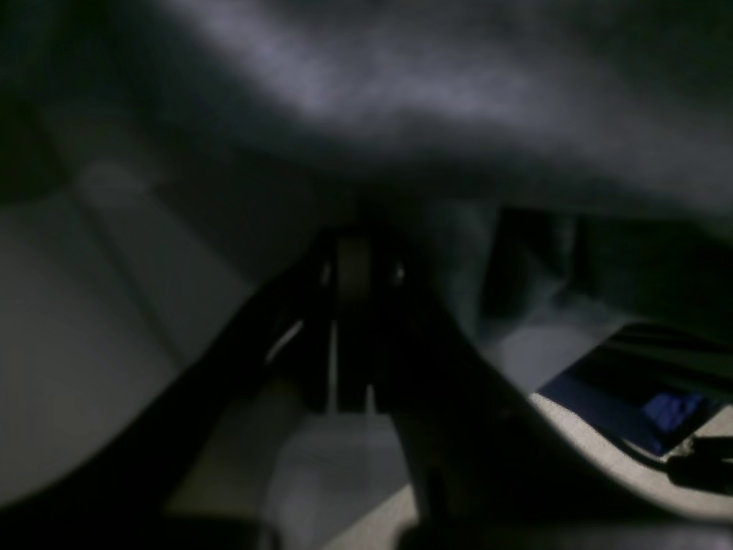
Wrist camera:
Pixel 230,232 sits 11.1 cm from the camera.
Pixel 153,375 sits 10.8 cm from the camera.
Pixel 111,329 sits 10.3 cm from the camera.
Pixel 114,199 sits 10.1 cm from the camera.
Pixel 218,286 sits 11.1 cm from the camera.
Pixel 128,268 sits 10.3 cm from the camera.
